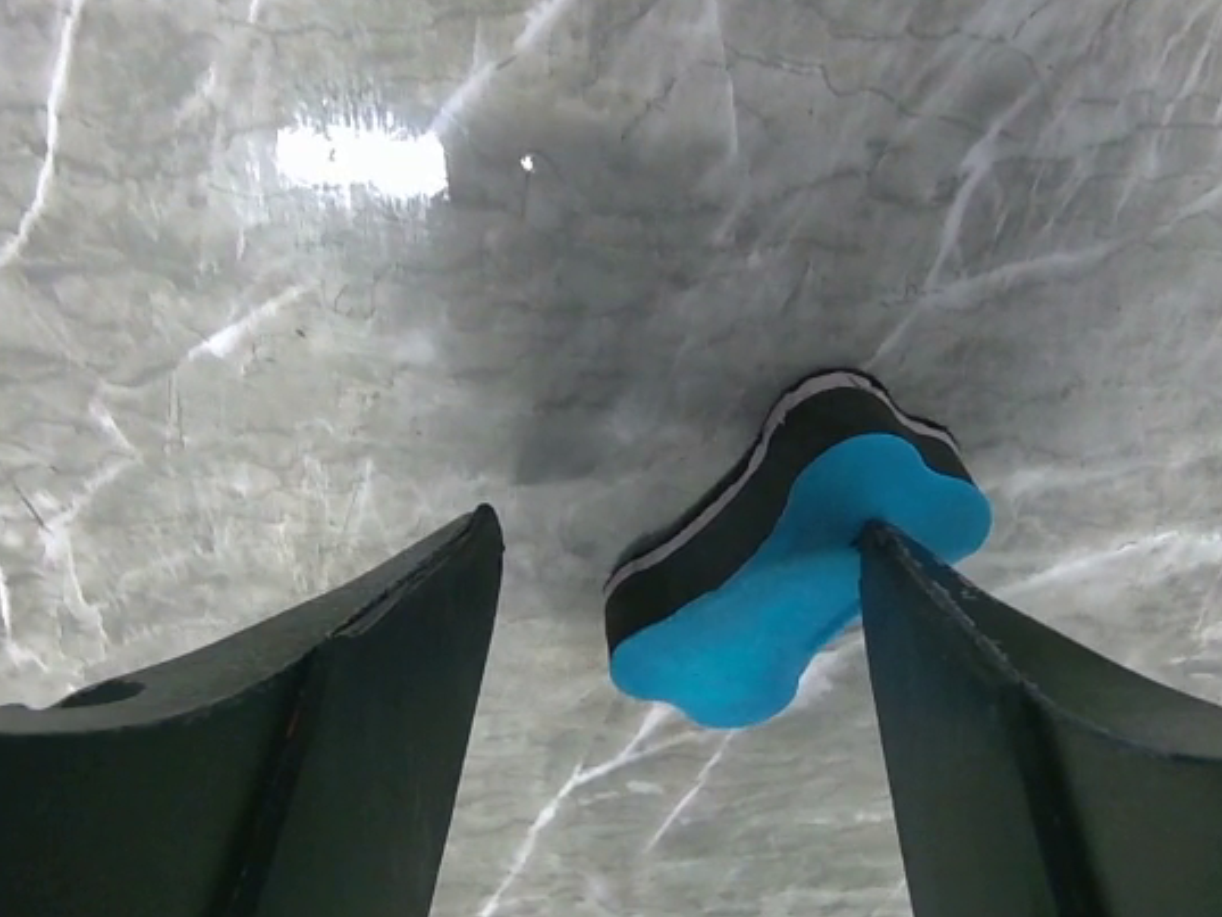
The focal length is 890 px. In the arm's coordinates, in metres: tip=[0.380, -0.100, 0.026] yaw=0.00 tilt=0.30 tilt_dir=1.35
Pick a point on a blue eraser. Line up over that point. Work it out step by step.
Blue eraser: at (786, 563)
Going straight down, the gripper lands at: (676, 479)
Gap right in the picture ≈ 0.018 m
Gap up in the picture ≈ -0.004 m
Picture right, in the arm's axes = (cos(yaw), sin(yaw)) = (cos(0.00), sin(0.00)) = (1.000, 0.000)
Picture up, in the arm's axes = (-sin(yaw), cos(yaw)) = (0.000, 1.000)
Move = gap right × picture right + gap up × picture up = 0.018 × (1.000, 0.000) + (-0.004) × (0.000, 1.000) = (0.018, -0.004) m
Goal = tip + move = (0.380, -0.100) + (0.018, -0.004) = (0.398, -0.104) m
Length of the move = √(0.018² + (-0.004)²) = 0.018 m
Lined up before moving (within 0.02 m)? 0.018 < 0.02, so yes
